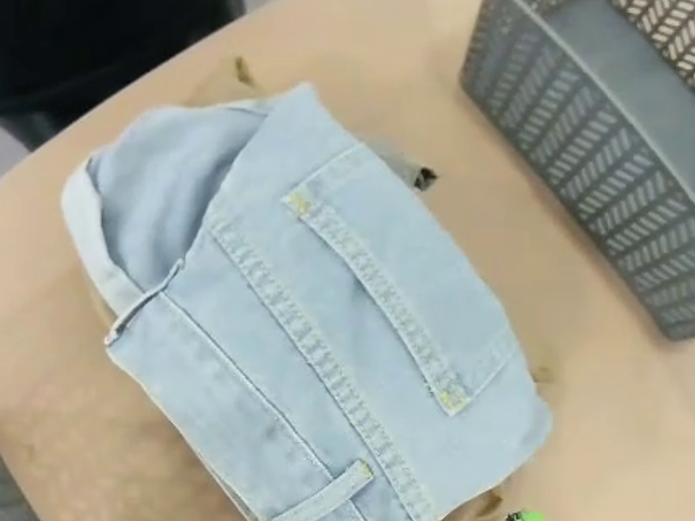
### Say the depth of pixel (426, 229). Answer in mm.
281 mm

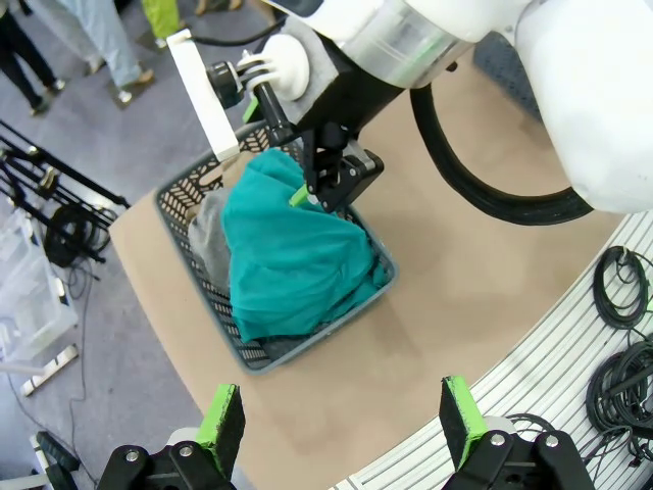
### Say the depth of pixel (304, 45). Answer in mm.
185 mm

